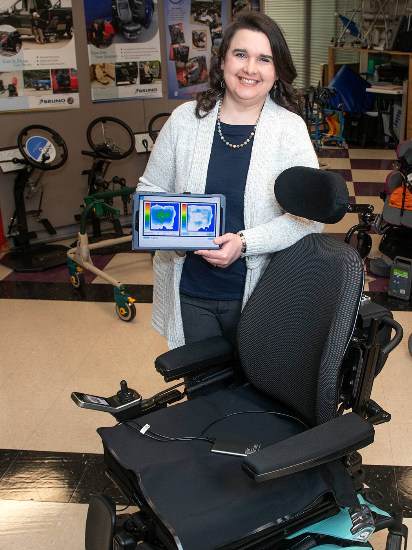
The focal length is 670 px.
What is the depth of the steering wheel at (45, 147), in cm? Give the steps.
Endpoints: (18, 147), (67, 147)
Physical size ≈ 31.3 cm
Size in pixels = 67 - 18 = 49 px
Depth = focal length * physical size / size in pixels = 670 * 31.3 / 49 = 428.0 cm
